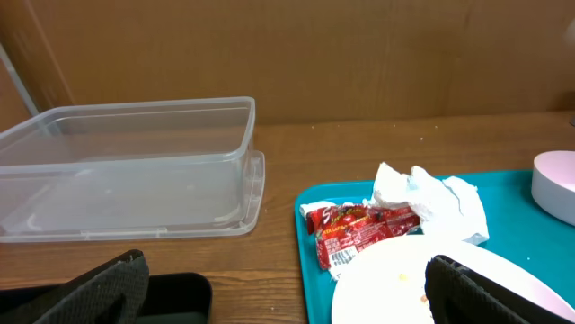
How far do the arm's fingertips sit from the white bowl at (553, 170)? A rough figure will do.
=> About 16 in from the white bowl at (553, 170).
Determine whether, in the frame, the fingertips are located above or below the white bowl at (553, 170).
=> In the frame, the fingertips are below the white bowl at (553, 170).
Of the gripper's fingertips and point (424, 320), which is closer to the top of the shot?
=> The gripper's fingertips are closer to the top edge than point (424, 320).
